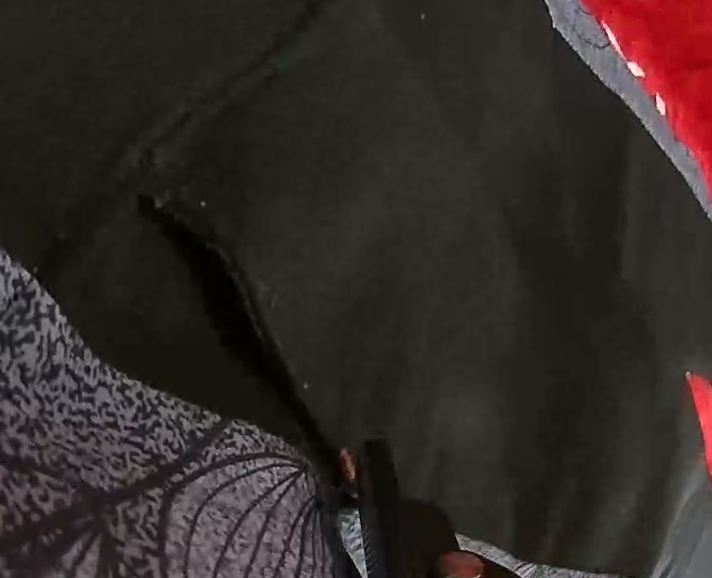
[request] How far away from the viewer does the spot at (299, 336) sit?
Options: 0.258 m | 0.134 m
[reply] 0.134 m
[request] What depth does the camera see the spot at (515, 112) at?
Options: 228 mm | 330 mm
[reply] 228 mm
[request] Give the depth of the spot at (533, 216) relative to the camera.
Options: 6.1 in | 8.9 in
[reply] 8.9 in
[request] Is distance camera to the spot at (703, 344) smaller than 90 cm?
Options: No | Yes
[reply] Yes
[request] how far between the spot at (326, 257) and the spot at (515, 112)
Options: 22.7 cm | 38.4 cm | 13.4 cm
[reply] 13.4 cm
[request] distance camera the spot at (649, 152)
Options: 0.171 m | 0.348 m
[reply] 0.348 m
